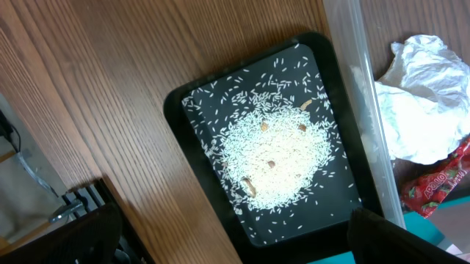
**Question:** Please report the left/right offset of the red snack wrapper located at 424,191 from the gripper. Answer in cm.
**Answer:** The lateral offset of the red snack wrapper located at 424,191 from the gripper fingertips is 22.3 cm to the right.

**Question:** Tell me how much farther the gripper must advance to line up with the red snack wrapper located at 424,191. Answer in cm.
**Answer:** In the pointing direction, the distance still to close between the jaws and the red snack wrapper located at 424,191 is 15.0 cm.

